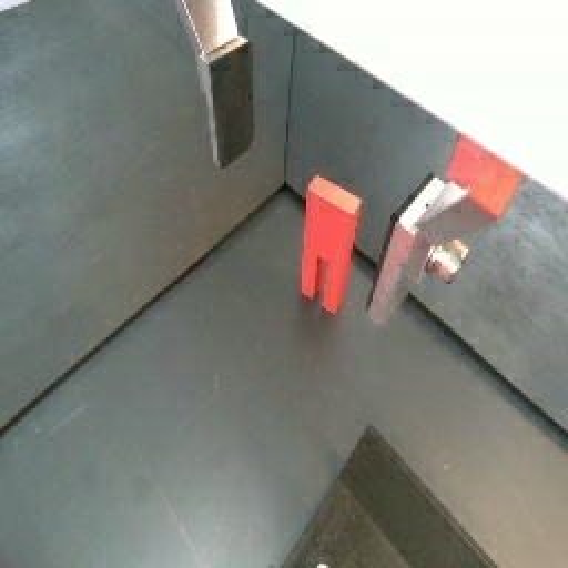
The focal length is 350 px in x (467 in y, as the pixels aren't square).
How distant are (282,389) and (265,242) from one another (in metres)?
0.13

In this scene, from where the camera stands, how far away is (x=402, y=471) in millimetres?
236

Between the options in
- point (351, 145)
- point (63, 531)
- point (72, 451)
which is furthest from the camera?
point (351, 145)

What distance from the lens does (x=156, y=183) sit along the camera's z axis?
33.3cm

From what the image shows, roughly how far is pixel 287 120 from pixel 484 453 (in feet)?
1.05

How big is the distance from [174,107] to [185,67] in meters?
0.03

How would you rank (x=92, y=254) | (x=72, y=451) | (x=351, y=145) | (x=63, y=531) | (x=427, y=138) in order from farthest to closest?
(x=351, y=145)
(x=427, y=138)
(x=92, y=254)
(x=72, y=451)
(x=63, y=531)

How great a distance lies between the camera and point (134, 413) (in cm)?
29.2

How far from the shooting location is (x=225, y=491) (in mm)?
264

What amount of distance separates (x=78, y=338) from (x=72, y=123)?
0.14m

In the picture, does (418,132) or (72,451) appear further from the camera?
(418,132)

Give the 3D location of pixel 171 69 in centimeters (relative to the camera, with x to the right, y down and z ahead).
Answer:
(-10.2, -15.8, 33.6)

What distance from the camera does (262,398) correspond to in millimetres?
298

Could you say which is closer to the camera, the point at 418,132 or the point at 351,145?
the point at 418,132

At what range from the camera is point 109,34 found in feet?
1.01

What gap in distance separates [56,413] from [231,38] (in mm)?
284

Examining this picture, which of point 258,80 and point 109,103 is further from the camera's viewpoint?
point 258,80

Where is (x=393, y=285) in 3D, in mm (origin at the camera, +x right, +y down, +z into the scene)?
(40, 0, 120)

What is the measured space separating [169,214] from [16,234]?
0.12m

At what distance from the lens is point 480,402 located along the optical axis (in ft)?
0.97

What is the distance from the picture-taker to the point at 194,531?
0.825ft

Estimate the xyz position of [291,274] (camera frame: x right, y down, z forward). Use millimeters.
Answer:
(15, -10, 359)

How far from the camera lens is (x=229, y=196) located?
0.37 metres
